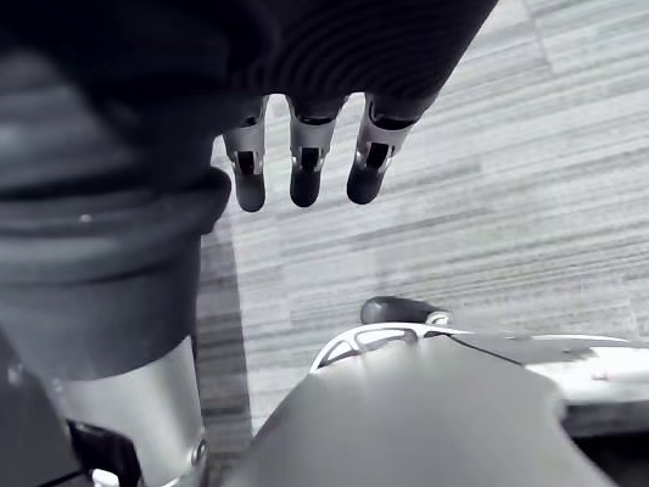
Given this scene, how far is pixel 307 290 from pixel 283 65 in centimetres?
54.6

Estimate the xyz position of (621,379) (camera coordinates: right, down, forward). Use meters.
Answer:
(0.076, 0.035, 0.101)

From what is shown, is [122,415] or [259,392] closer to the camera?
[122,415]

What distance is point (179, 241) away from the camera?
6.0 cm

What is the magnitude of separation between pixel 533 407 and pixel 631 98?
66.3 cm

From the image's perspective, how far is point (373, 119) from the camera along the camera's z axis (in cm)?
12.6

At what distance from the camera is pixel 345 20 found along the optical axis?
62 mm

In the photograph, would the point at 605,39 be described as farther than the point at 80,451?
Yes

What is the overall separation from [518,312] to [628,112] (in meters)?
0.322

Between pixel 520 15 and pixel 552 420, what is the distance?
2.397ft

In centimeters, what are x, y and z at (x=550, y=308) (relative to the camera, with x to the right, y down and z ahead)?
(29.9, 8.8, 52.0)

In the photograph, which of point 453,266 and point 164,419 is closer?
point 164,419

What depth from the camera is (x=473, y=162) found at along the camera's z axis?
58.7cm

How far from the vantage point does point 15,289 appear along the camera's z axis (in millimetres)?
51

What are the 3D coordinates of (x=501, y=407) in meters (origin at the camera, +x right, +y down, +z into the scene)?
(0.034, 0.032, 0.075)

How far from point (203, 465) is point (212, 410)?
0.572 meters

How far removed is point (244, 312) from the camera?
0.619 meters

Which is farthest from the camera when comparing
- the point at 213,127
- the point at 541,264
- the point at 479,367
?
the point at 541,264

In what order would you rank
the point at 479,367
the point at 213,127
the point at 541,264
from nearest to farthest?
the point at 213,127 → the point at 479,367 → the point at 541,264

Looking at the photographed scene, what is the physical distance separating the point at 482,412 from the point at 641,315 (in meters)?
0.559

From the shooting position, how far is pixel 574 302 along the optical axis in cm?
51.5

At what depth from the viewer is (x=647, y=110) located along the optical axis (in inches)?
21.57

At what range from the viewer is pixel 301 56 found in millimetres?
68
